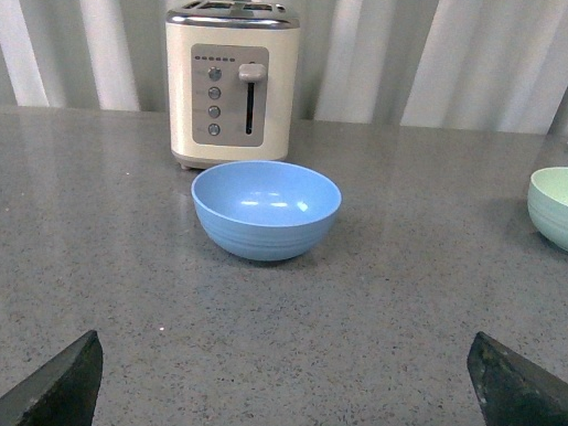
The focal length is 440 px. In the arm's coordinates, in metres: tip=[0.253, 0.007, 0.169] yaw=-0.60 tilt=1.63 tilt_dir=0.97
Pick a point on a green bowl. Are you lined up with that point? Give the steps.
Green bowl: at (566, 210)
Spot straight below the gripper: below the picture
Gap right in the picture ≈ 0.283 m
Gap up in the picture ≈ 0.282 m
Picture right, in the arm's axes = (cos(yaw), sin(yaw)) = (cos(-0.60), sin(-0.60)) = (0.825, -0.565)
Picture up, in the arm's axes = (-sin(yaw), cos(yaw)) = (0.565, 0.825)
Move = gap right × picture right + gap up × picture up = 0.283 × (0.825, -0.565) + 0.282 × (0.565, 0.825) = (0.393, 0.073) m
Target = tip + move = (0.253, 0.007) + (0.393, 0.073) = (0.646, 0.080) m
Distance to move = √(0.393² + 0.073²) = 0.400 m
Lined up (within 0.02 m)? 0.400 ≥ 0.02, so no
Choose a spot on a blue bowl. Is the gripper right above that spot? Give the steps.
Blue bowl: at (265, 210)
Spot straight below the gripper: below the picture
Gap right in the picture ≈ 0.020 m
Gap up in the picture ≈ 0.338 m
Picture right, in the arm's axes = (cos(yaw), sin(yaw)) = (cos(-0.60), sin(-0.60)) = (0.825, -0.565)
Picture up, in the arm's axes = (-sin(yaw), cos(yaw)) = (0.565, 0.825)
Move = gap right × picture right + gap up × picture up = 0.020 × (0.825, -0.565) + 0.338 × (0.565, 0.825) = (0.207, 0.268) m
Target = tip + move = (0.253, 0.007) + (0.207, 0.268) = (0.460, 0.275) m
Distance to move = √(0.207² + 0.268²) = 0.339 m
Lined up (within 0.02 m)? 0.339 ≥ 0.02, so no
